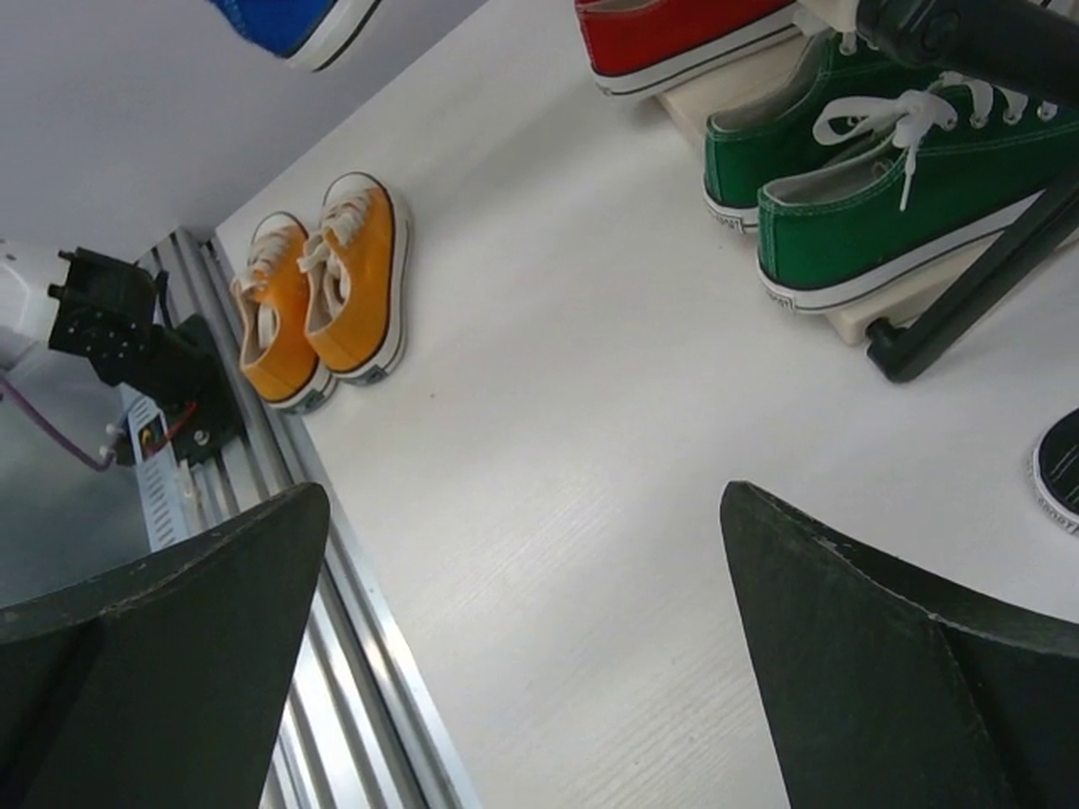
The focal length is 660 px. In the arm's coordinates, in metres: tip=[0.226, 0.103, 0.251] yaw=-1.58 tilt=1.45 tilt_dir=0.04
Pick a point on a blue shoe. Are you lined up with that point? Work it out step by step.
Blue shoe: at (309, 34)
Spot straight below the gripper: (703, 685)
Gap right in the picture ≈ -0.130 m
Gap up in the picture ≈ 0.300 m
Picture right, in the arm's axes = (cos(yaw), sin(yaw)) = (cos(-1.58), sin(-1.58)) = (-0.009, -1.000)
Picture up, in the arm's axes = (-sin(yaw), cos(yaw)) = (1.000, -0.009)
Move = gap right * picture right + gap up * picture up = -0.130 * (-0.009, -1.000) + 0.300 * (1.000, -0.009) = (0.301, 0.127) m
Target = tip + move = (0.226, 0.103) + (0.301, 0.127) = (0.527, 0.230) m
Length of the move = sqrt(0.301^2 + 0.127^2) = 0.327 m
Lined up (within 0.02 m)? 0.327 >= 0.02, so no
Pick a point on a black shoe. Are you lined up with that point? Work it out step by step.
Black shoe: at (1054, 464)
Spot straight below the gripper: (703, 685)
Gap right in the picture ≈ 0.177 m
Gap up in the picture ≈ 0.077 m
Picture right, in the arm's axes = (cos(yaw), sin(yaw)) = (cos(-1.58), sin(-1.58)) = (-0.009, -1.000)
Picture up, in the arm's axes = (-sin(yaw), cos(yaw)) = (1.000, -0.009)
Move = gap right * picture right + gap up * picture up = 0.177 * (-0.009, -1.000) + 0.077 * (1.000, -0.009) = (0.075, -0.178) m
Target = tip + move = (0.226, 0.103) + (0.075, -0.178) = (0.301, -0.075) m
Length of the move = sqrt(0.075^2 + (-0.178)^2) = 0.193 m
Lined up (within 0.02 m)? 0.193 >= 0.02, so no
